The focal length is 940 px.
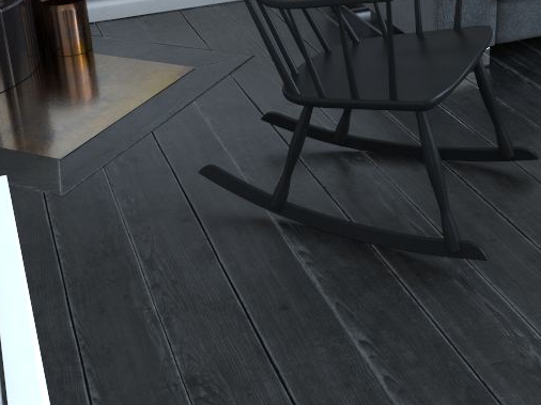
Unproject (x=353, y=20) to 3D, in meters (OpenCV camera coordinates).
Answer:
(0.32, -0.71, 3.62)

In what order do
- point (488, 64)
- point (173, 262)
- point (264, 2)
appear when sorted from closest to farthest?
point (264, 2), point (173, 262), point (488, 64)

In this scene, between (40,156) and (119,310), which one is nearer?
(119,310)

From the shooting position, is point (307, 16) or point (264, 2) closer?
point (264, 2)

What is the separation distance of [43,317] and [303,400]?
0.62 meters

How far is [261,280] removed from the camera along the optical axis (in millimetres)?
2118

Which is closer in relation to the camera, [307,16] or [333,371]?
[333,371]

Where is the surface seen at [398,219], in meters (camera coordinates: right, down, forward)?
(0.31, 0.04, 2.31)

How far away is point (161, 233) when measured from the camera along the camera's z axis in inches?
91.3

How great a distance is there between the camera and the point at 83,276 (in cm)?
218

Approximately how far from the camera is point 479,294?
2.02 metres

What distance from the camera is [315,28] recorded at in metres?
2.40

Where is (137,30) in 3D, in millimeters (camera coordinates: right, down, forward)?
(-523, -675, 3668)

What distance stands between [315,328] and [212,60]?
1.60 m

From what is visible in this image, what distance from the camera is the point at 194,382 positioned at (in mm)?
1841

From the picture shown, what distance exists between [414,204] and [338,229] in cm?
24

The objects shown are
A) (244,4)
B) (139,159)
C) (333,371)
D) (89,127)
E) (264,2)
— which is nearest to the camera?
(333,371)

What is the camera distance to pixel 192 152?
2696 mm

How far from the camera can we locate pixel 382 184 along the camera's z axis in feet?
8.08

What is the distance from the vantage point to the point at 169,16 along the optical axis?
3796 millimetres

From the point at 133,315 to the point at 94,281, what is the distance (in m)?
0.17

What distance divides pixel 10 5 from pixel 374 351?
1.89 meters

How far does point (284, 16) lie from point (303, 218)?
0.51 m
